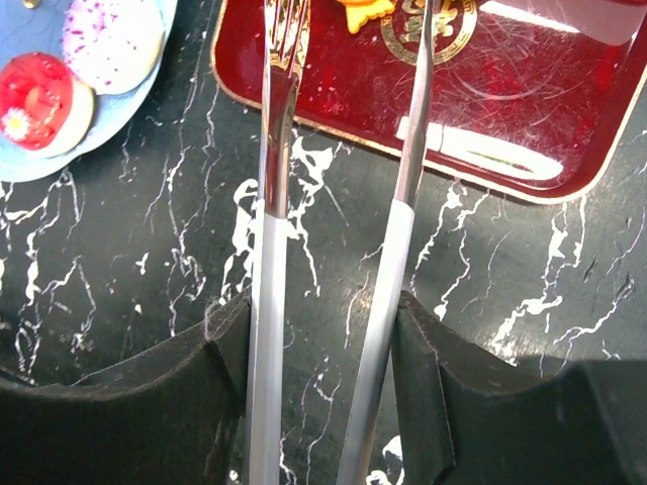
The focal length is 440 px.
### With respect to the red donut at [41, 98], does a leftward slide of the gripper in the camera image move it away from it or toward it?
toward it

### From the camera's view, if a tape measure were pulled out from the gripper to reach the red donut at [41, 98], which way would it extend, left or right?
left

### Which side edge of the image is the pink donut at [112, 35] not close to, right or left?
right

